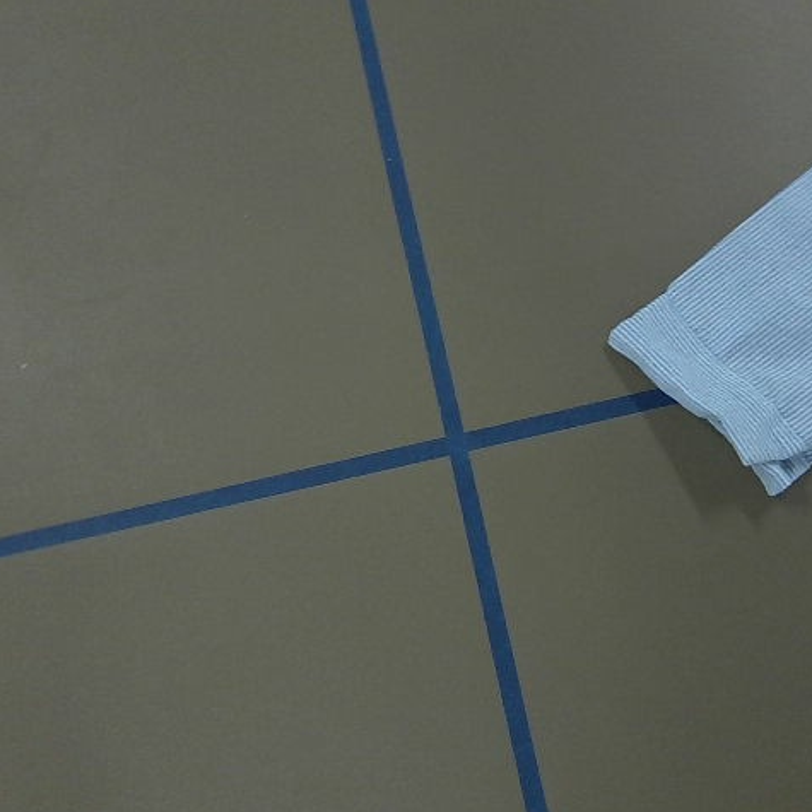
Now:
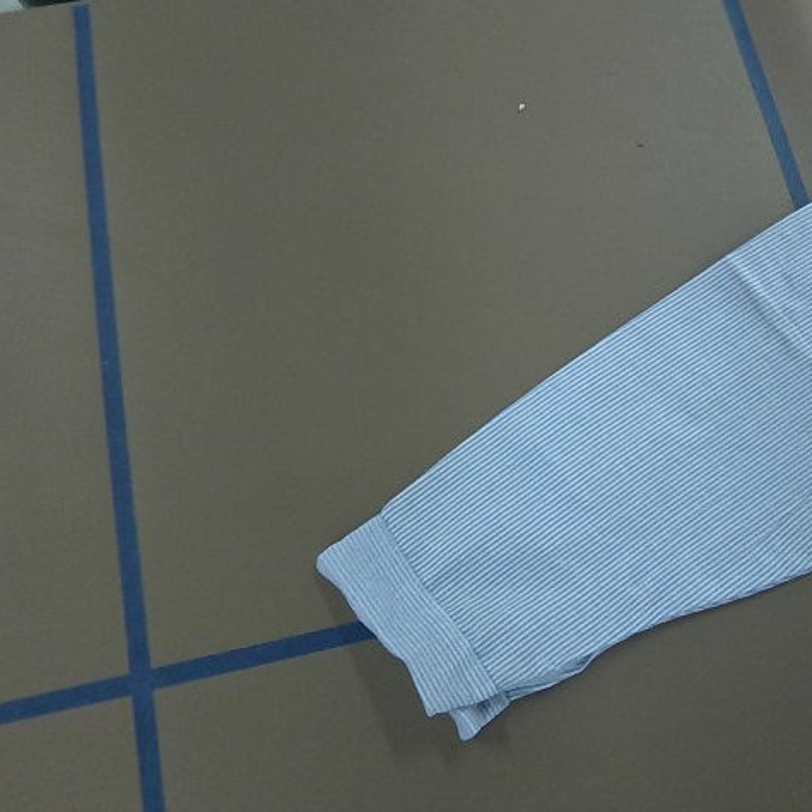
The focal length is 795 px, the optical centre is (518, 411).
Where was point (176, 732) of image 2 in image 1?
[494, 489]
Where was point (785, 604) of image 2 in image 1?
out of view
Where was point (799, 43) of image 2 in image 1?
out of view
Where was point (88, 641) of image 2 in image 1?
[403, 408]
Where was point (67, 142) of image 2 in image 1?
out of view
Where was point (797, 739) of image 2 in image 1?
out of view
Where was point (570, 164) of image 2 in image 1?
out of view
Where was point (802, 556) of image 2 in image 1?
out of view
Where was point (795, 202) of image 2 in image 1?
out of view
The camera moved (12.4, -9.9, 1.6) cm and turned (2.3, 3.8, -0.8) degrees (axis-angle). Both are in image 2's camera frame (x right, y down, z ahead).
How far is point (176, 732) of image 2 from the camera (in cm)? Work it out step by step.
Same point in image 1: (494, 489)
Lens distortion: small
Without the rotation = (494, 489) rotated by (-2.3, -3.8, 0.8) degrees = (439, 521)
Disparity in x = 439 - 176 = 263 px
Pixels from centre = 439 - 518 = -79 px
Depth = (focal length * move right - pixels from centre * move ahead) / disparity = (795 * 12.4 - (-79) * 1.6) / 263 = (9858 - (-126.4)) / 263 = 9984.4 / 263 = 38.0 cm
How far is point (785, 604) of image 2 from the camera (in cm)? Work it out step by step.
Same point in image 1: out of view, so can't triangulate
Depth ≈ 41.4 cm
